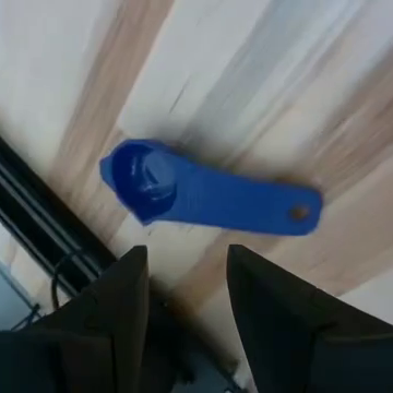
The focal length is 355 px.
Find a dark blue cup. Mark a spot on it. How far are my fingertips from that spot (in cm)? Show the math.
Where the fingertips would meet: pixel (186, 262), depth: about 11.0 cm
Dark blue cup: pixel (151, 186), depth: about 23.9 cm
Forward = object depth - fingertip depth = 23.9 - 11.0 = 12.9 cm
Right of the fingertips: about -1.2 cm
Down from the fingertips: about -2.9 cm
Straight-line distance = sqrt(forward^2 + right^2 + down^2) = sqrt(12.9^2 + (-1.2)^2 + (-2.9)^2) = 13.3 cm
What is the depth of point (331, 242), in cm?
19.0
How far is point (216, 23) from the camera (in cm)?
17.8
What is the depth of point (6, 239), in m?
0.404
